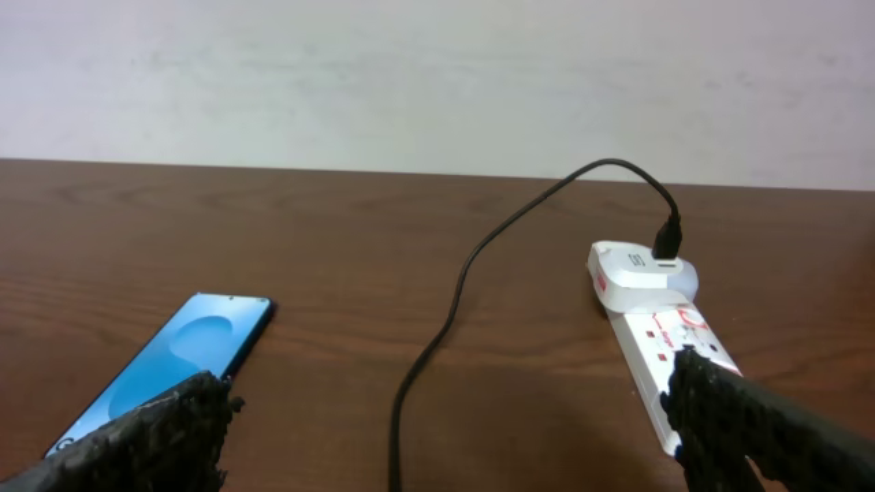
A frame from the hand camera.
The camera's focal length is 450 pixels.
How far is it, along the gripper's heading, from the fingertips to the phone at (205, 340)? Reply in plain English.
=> The approach-axis offset between the TCP and the phone at (205, 340) is 19.7 cm.
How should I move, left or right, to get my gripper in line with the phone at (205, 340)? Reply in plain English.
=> Relative to my fingers, the phone at (205, 340) is on my left.
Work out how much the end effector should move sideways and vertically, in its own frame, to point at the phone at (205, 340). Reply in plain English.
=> In the tool frame, pointing the fingers straight at the phone at (205, 340) calls for a shift of 17.2 cm left and 13.2 cm down.
